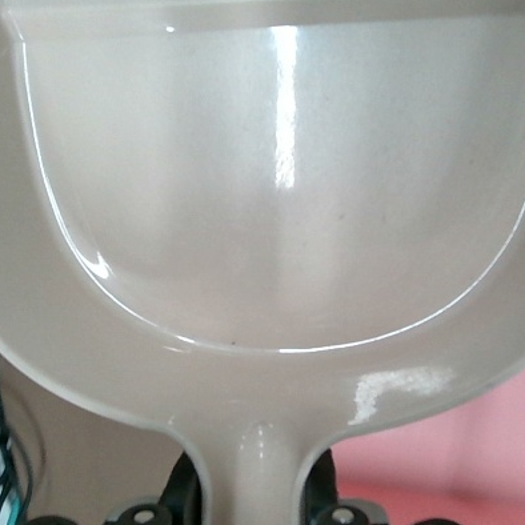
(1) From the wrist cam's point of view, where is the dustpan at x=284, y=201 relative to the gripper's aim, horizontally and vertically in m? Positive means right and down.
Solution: [0.009, -0.096]
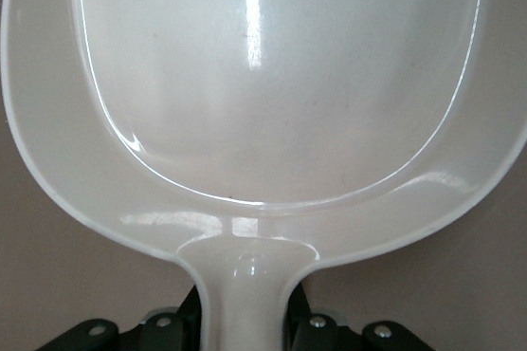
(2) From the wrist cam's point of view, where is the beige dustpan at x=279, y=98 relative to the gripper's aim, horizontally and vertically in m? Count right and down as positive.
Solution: [0.014, -0.095]
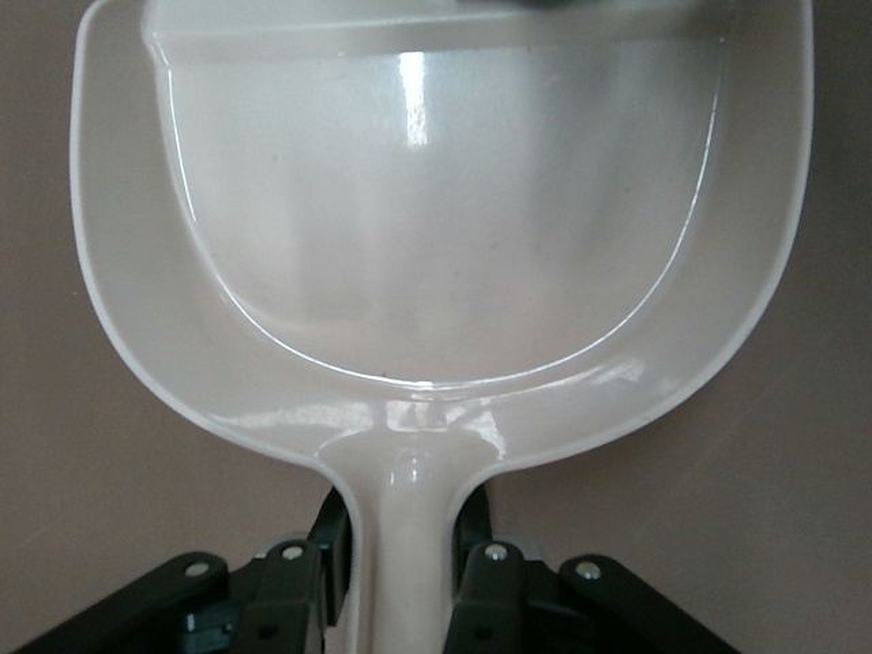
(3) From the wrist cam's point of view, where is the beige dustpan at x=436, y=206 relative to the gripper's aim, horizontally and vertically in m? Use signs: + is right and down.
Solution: [0.009, -0.105]
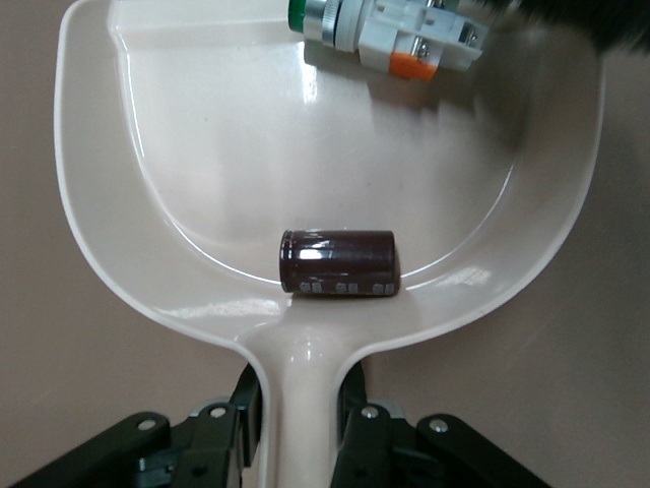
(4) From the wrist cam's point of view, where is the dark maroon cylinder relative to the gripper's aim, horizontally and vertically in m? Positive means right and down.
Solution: [0.015, -0.054]
